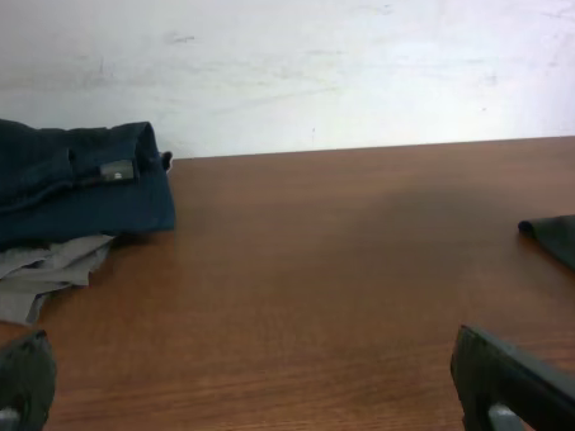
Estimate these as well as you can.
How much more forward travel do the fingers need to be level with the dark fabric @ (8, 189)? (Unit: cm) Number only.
26.2

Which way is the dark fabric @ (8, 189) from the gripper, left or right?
left

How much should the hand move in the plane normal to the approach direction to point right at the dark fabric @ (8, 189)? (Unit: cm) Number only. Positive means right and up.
-22.1, -7.7

